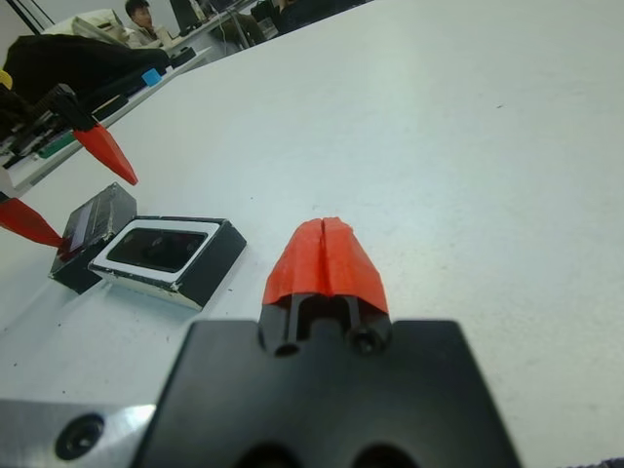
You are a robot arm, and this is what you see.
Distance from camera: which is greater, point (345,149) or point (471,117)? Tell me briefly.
Point (345,149) is the more distant one.
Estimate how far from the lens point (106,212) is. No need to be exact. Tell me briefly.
That's 25 cm.
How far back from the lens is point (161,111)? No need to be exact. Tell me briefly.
Somewhere near 57 cm.
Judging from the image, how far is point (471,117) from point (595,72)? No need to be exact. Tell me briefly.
Close to 7 cm.
